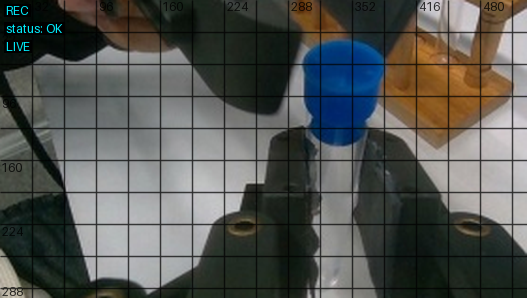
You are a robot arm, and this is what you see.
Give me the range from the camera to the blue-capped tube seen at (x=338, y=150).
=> Roughly 7.7 centimetres from the viewpoint.
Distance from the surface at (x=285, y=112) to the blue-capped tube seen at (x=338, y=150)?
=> Around 20.8 centimetres, point to point.
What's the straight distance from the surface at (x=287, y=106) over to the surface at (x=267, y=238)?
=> Close to 22.7 centimetres.
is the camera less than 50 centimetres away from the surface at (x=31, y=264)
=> yes
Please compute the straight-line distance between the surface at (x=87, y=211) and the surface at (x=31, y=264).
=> I'd say 7.5 centimetres.
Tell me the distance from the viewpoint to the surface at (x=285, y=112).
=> Roughly 28.3 centimetres.
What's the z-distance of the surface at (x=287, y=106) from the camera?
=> It's about 28.9 centimetres away.
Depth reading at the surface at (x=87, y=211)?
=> It's roughly 25.9 centimetres from the lens.
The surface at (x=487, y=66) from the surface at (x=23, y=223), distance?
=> About 34.4 centimetres, straight-line.
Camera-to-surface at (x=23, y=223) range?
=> Around 32.1 centimetres.
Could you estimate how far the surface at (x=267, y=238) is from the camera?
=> Looks like 6.7 centimetres.
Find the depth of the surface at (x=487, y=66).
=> Its depth is about 23.6 centimetres.
